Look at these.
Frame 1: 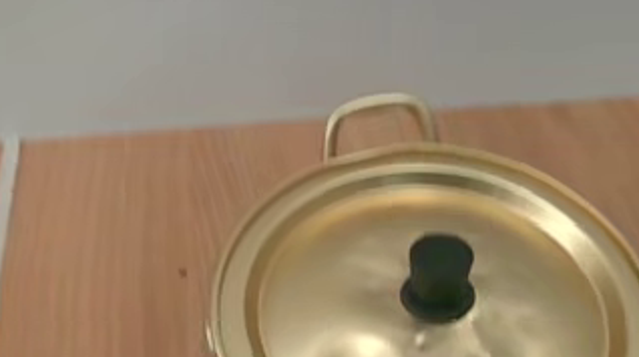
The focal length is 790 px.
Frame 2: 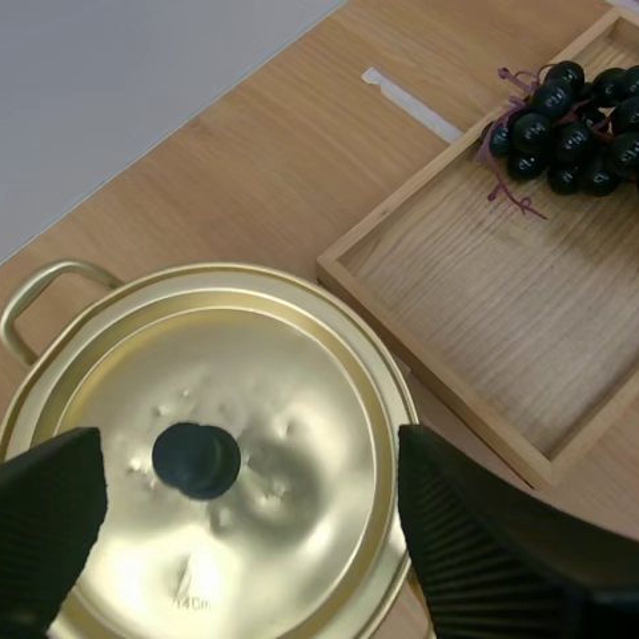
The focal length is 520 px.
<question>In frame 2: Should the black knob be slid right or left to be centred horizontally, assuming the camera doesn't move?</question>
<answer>right</answer>
